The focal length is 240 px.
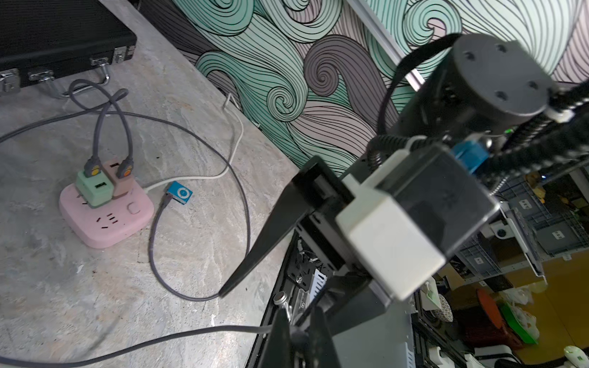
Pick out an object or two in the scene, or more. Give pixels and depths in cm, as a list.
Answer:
- pink strip [108,227]: 35.8 cm

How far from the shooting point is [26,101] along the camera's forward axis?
39.4 centimetres

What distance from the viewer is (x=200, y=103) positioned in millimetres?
644

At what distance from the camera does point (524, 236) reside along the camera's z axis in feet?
1.933

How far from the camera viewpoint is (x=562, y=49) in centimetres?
52.1

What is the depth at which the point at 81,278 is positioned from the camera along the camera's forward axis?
33.7 centimetres

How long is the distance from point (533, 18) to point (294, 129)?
0.621 meters

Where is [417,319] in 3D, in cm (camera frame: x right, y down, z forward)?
(39.9, 41.0, 78.1)

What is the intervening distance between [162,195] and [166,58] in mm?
387

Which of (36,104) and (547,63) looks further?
(547,63)

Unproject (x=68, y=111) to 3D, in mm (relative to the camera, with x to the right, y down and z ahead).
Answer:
(-391, -119, 426)

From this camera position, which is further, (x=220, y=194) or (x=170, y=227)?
(x=220, y=194)

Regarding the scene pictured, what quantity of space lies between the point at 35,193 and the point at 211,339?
1.065 ft

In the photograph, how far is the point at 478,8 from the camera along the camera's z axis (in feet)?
1.722

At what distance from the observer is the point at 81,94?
45.3 cm

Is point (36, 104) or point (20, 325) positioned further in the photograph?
point (36, 104)

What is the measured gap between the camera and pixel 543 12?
499 millimetres

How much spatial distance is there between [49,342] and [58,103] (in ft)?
1.151
